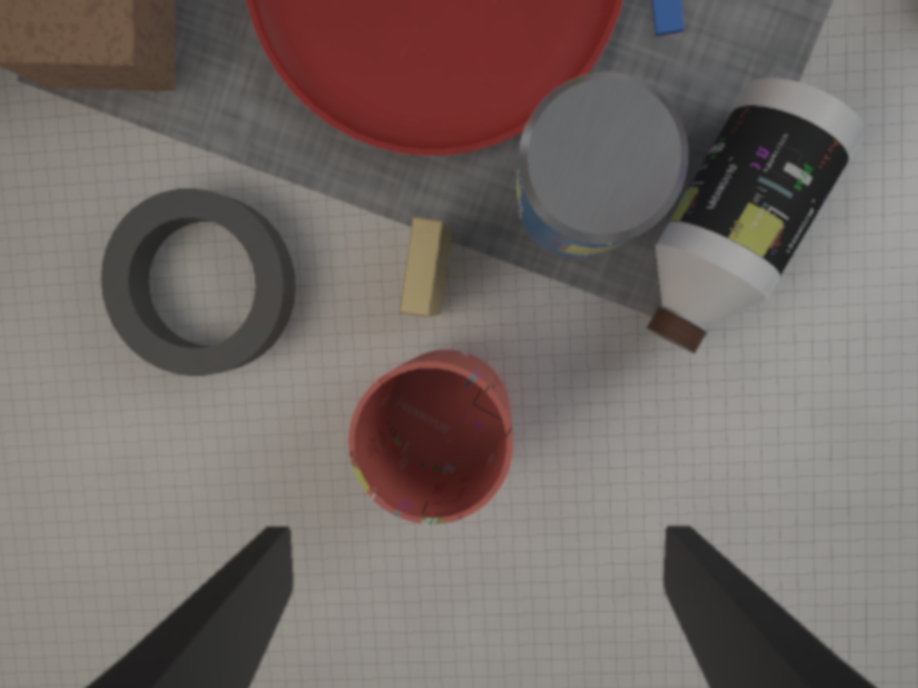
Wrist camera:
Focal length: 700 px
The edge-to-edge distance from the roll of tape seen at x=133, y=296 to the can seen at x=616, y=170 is 5.5 inches.
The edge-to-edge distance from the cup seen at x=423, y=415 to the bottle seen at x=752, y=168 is 3.4 inches.
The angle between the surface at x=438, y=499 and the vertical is 0 degrees.
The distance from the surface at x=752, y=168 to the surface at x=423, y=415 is 8.9 inches.
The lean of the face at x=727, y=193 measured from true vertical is 55 degrees.
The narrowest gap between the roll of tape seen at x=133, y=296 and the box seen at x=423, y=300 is 2.9 inches.
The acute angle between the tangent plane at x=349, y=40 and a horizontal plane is 0 degrees.
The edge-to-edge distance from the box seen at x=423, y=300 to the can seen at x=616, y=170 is 1.6 inches.
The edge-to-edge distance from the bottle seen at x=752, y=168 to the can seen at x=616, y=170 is 0.5 inches.
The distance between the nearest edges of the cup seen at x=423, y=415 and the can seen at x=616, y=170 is 3.0 inches.
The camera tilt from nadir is 5 degrees.
